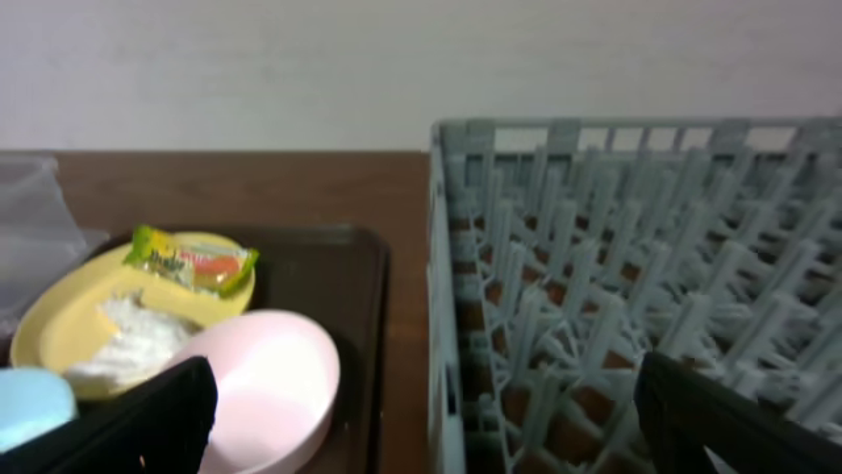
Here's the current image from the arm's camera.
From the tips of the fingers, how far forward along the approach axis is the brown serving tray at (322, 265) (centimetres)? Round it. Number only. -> 30
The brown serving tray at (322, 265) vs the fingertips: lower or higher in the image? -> Higher
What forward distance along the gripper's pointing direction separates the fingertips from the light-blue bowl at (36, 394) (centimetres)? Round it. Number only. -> 13
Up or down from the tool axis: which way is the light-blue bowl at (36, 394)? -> down
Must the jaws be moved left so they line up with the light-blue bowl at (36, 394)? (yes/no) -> Yes
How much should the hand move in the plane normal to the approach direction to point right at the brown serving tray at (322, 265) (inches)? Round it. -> left by 4; down by 5
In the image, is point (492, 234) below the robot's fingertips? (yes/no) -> No
